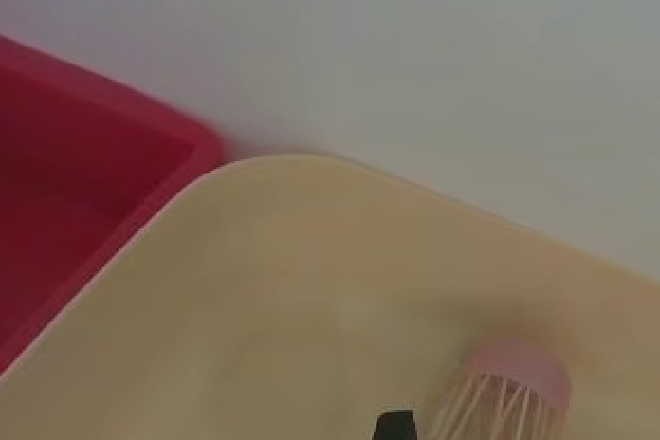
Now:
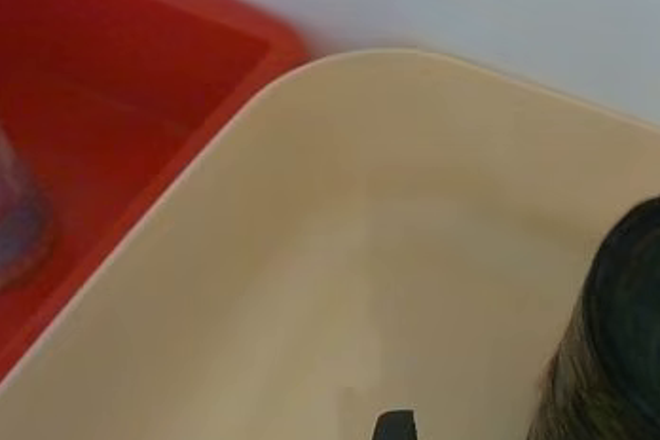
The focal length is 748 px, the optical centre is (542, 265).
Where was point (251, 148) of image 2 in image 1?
[177, 237]
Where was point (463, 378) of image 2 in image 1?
out of view
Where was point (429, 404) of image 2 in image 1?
out of view
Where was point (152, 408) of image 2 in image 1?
out of view
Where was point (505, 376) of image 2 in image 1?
out of view
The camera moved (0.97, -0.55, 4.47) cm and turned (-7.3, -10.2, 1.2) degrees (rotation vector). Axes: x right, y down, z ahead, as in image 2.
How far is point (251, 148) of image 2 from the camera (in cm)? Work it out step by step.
Match in image 1: (177, 237)
Lens distortion: small
Corrected for the turn = (177, 237) rotated by (7.3, 10.2, -1.2) degrees = (326, 151)
Disparity in x = 326 - 251 = 75 px
Pixels from centre = 326 - 542 = -216 px
Depth = (focal length × move right - pixels from centre × move ahead) / disparity = (748 × 0.97 - (-216) × 4.47) / 75 = (725.56 - (-965.52)) / 75 = 1691.08 / 75 = 22.5 cm
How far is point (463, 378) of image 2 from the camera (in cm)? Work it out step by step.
Match in image 1: out of view, so can't triangulate
Depth by eye ≈ 26.3 cm
